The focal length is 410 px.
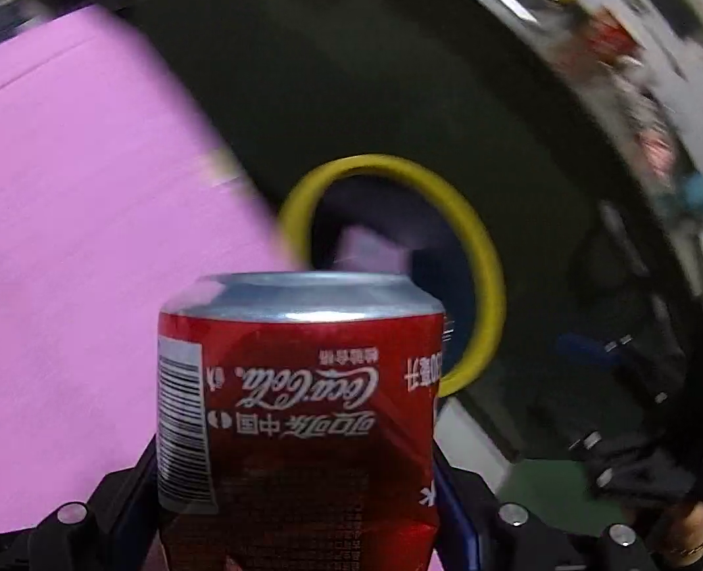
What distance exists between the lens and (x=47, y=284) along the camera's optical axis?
17.5 centimetres

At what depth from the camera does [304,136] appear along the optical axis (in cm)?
80.5

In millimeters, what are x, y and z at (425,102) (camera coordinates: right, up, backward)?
(125, 296, -600)

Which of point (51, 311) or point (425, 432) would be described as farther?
point (51, 311)

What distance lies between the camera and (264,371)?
0.219 feet

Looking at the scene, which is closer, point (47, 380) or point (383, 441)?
point (383, 441)

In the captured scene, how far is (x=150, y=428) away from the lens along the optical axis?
18.2 centimetres

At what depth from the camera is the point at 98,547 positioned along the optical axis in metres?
0.055

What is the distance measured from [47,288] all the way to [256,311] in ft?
0.594

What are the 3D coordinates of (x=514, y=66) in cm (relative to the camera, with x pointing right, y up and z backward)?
(23.4, 30.7, -47.2)

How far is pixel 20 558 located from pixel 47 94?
0.272 m

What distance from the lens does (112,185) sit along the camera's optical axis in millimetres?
208

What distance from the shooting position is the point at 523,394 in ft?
3.059

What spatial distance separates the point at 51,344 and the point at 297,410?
0.178 m

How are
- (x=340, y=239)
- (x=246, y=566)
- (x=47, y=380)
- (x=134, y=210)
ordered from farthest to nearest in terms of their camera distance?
(x=340, y=239)
(x=134, y=210)
(x=47, y=380)
(x=246, y=566)

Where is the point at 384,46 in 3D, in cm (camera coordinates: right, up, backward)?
(6.5, 38.1, -56.4)

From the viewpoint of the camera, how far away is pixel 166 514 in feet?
0.233

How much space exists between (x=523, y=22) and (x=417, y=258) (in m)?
0.385

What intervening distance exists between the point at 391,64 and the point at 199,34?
18.47 inches

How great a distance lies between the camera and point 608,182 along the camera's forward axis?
0.495 m

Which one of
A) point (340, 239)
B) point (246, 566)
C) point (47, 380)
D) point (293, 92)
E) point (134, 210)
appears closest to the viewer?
point (246, 566)

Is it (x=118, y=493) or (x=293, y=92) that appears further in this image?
(x=293, y=92)

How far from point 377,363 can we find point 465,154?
0.630m
